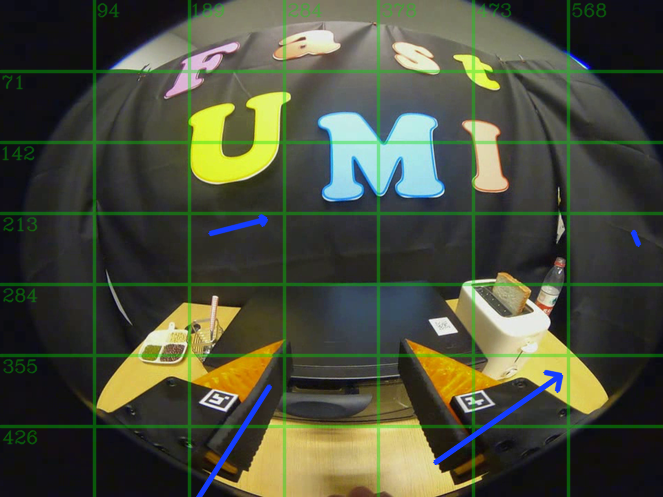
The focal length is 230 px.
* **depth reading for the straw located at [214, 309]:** 394 mm
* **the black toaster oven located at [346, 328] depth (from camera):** 264 mm
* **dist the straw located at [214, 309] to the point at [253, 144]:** 476 mm
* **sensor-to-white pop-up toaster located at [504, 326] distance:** 258 mm
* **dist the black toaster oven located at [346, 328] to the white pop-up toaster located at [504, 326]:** 254 mm
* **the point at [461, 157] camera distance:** 585 mm
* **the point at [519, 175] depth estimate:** 581 mm
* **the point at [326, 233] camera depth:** 627 mm
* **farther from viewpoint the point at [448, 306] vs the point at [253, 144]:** the point at [253, 144]
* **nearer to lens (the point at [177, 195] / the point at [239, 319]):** the point at [239, 319]
